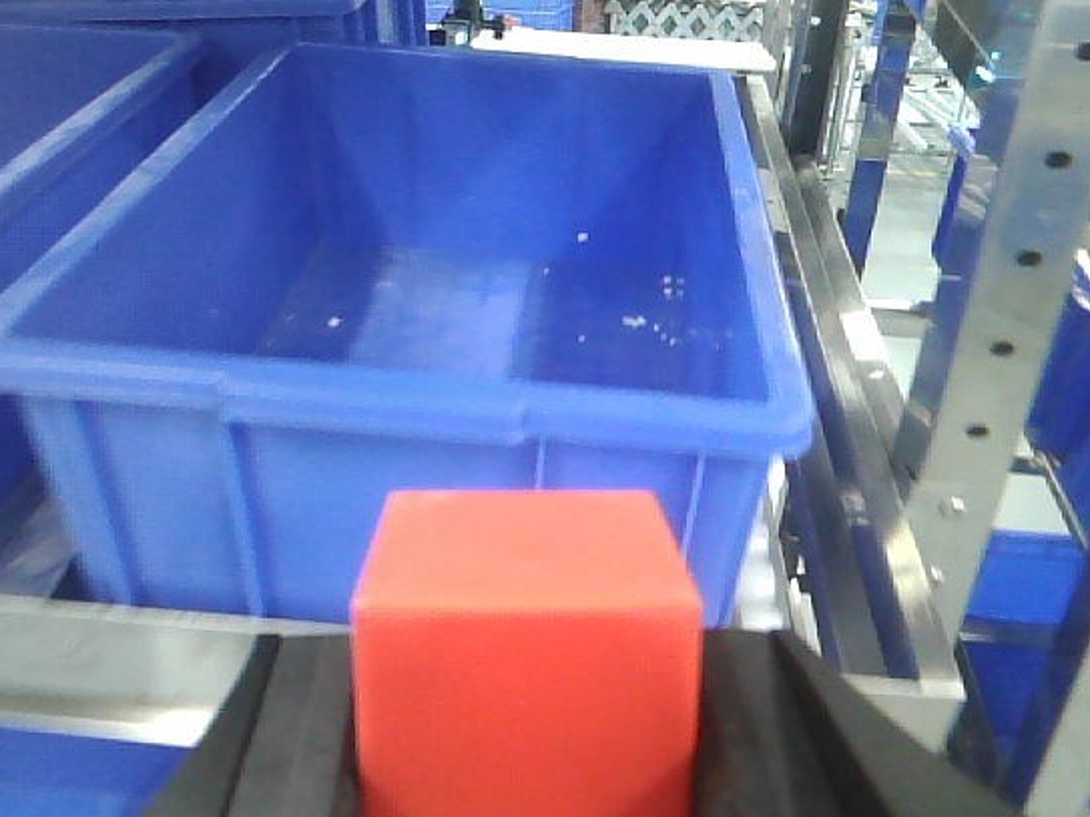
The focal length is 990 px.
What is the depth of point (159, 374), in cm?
40.7
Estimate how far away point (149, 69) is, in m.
0.702
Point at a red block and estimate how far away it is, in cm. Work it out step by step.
Location: (526, 685)
Edge pixels: (356, 717), (699, 717)
Apparent size = 699 - 356 = 343 px
Actual size ≈ 3.4 cm
Depth = focal length · actual size / apparent size = 990 · 3.4 / 343 = 9.8 cm
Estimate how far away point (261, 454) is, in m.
0.436
